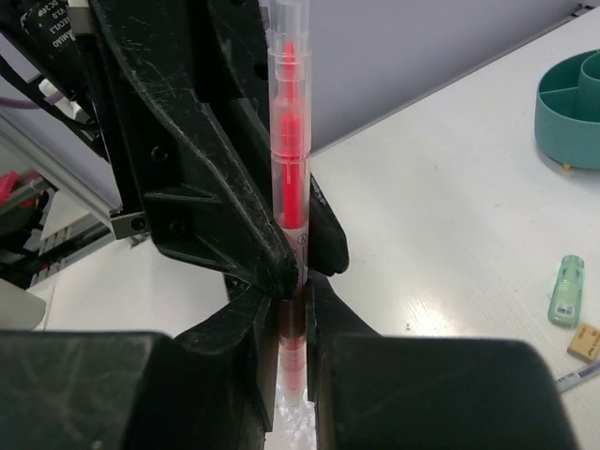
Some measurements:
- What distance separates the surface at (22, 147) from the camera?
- Looks like 584 millimetres.
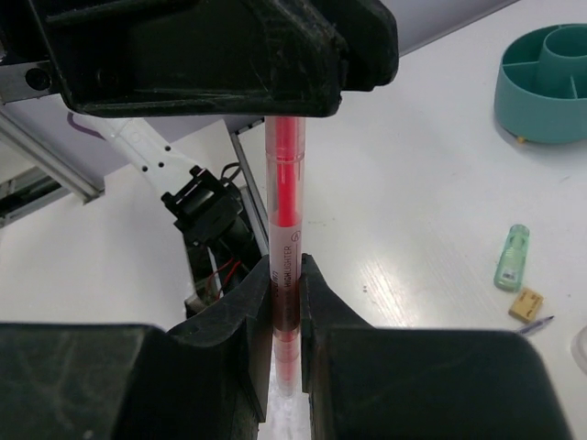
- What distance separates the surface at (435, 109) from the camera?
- Looks like 588 millimetres.
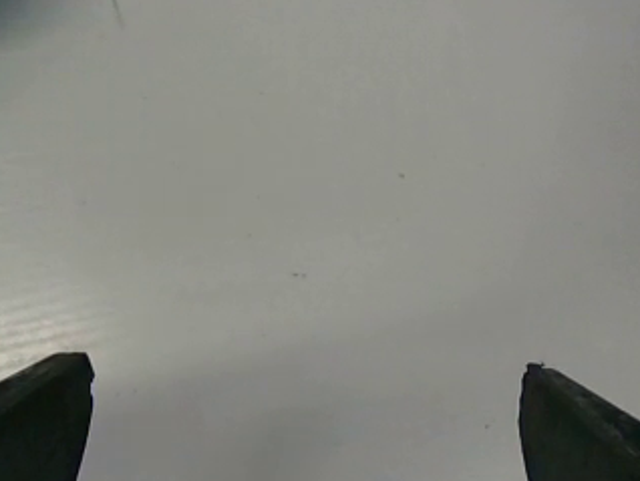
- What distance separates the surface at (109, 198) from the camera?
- Looks like 368 millimetres.
